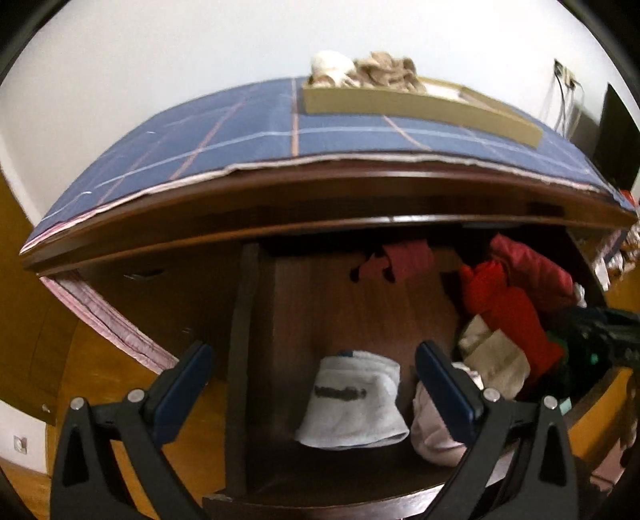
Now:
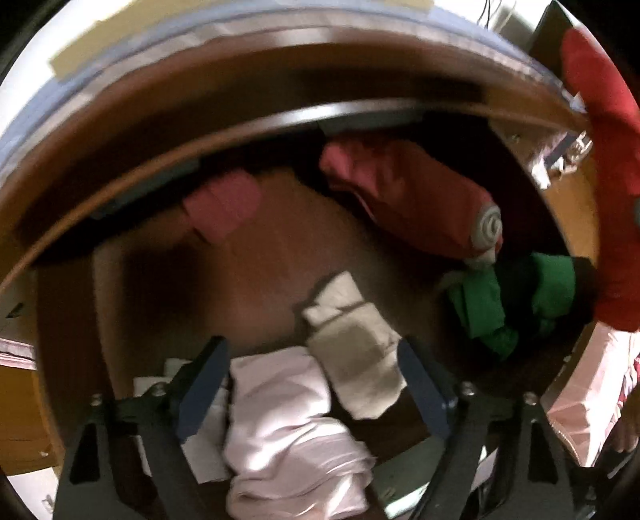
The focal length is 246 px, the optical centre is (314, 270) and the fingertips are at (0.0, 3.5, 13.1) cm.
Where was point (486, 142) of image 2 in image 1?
[564, 245]
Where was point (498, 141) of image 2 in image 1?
[572, 242]
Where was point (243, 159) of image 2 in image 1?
[428, 232]
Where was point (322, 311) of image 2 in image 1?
[469, 338]
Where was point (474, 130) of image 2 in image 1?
[556, 235]
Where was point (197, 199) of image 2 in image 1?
[393, 248]
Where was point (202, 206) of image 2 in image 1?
[396, 254]
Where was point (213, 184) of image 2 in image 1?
[409, 241]
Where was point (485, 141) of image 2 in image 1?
[563, 243]
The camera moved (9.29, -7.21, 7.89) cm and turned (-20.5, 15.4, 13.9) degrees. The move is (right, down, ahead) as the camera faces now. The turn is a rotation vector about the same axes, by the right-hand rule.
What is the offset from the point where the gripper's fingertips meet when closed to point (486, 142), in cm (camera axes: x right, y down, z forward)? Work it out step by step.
In image 1: (564, 245)
Lens distortion: too large to triangulate
Estimated depth ≈ 16.7 cm
Right of the camera ≈ 16.4 cm
Down from the camera ≈ -12.2 cm
Offset = (right, down, depth) - fingertips = (16.4, -12.2, 16.7) - (0.0, 3.5, 13.1) = (16.4, -15.7, 3.6) cm
Between the fingers? no
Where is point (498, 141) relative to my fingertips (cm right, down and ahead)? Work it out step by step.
In image 1: (572, 242)
Lens distortion: too large to triangulate
Estimated depth ≈ 15.2 cm
Right of the camera ≈ 16.7 cm
Down from the camera ≈ -11.8 cm
Offset = (right, down, depth) - fingertips = (16.7, -11.8, 15.2) - (0.0, 3.5, 13.1) = (16.7, -15.3, 2.1) cm
Between the fingers? no
